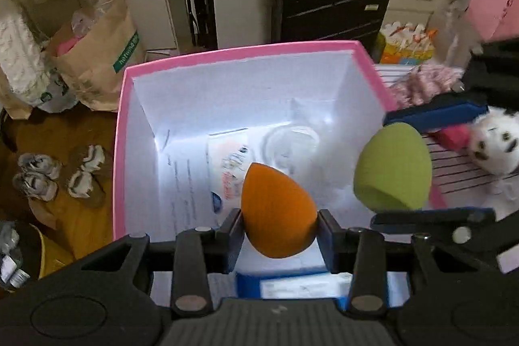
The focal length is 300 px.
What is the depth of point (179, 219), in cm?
26.2
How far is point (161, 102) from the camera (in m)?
0.26
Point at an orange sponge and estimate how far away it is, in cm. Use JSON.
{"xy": [279, 213], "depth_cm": 14.7}
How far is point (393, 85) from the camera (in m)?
0.37
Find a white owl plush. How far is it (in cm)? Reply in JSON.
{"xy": [496, 143], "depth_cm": 27.3}
